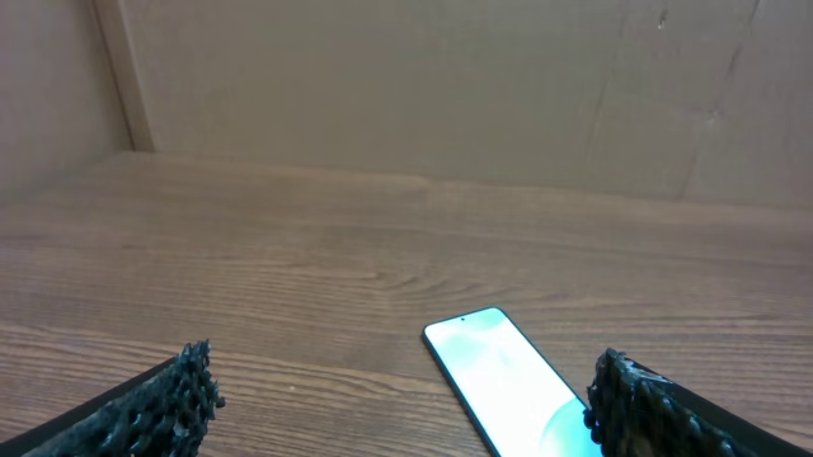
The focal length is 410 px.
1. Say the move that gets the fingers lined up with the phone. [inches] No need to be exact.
3 right / 6 down
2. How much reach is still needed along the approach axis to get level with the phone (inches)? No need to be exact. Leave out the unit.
5
